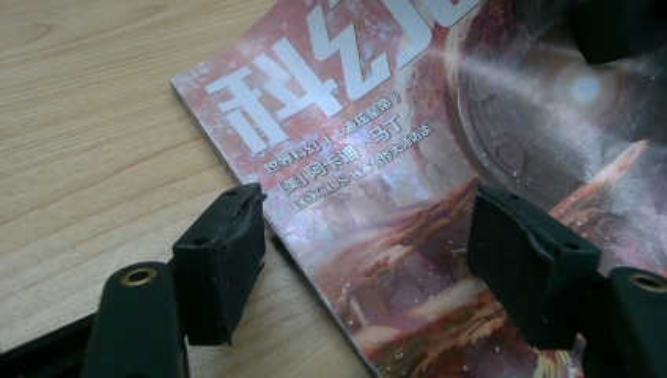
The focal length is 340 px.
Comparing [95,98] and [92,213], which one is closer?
[92,213]

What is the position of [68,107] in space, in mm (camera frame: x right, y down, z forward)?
(-100, -31, 127)

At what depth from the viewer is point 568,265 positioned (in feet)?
0.208

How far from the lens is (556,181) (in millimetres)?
117

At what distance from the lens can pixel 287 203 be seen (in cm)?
10.6

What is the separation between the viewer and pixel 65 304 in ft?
0.294

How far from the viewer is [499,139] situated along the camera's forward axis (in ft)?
0.401

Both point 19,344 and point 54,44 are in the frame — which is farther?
point 54,44

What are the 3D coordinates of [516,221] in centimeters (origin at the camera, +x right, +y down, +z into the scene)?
(4.1, 0.7, 7.5)

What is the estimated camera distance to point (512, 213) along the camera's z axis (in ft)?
0.252

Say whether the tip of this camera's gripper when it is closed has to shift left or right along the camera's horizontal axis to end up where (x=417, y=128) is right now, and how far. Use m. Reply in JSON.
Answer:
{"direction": "right", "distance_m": 0.021}

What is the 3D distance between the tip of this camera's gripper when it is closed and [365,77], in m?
0.055

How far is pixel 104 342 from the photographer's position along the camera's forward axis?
0.156 feet

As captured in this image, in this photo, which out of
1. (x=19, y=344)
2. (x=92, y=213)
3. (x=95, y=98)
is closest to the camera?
(x=19, y=344)

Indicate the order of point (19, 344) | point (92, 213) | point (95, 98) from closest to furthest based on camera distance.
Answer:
point (19, 344) < point (92, 213) < point (95, 98)

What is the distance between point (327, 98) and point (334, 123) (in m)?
0.012

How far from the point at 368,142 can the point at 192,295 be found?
7.5 centimetres

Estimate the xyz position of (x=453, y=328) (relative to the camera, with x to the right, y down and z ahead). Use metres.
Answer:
(0.029, 0.034, 0.082)

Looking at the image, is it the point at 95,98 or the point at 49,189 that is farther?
the point at 95,98

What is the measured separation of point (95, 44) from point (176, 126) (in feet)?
0.214

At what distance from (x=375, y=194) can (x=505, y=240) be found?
1.52 inches

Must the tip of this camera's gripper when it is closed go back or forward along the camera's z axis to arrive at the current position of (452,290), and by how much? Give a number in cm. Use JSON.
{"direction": "back", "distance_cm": 2.7}

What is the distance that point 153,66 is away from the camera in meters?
0.147

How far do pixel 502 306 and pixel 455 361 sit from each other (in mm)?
18

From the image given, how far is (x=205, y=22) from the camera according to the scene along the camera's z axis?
0.557 feet

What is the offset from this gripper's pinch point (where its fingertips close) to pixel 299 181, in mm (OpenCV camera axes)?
(-21, -9, 1)

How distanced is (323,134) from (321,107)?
0.013 metres
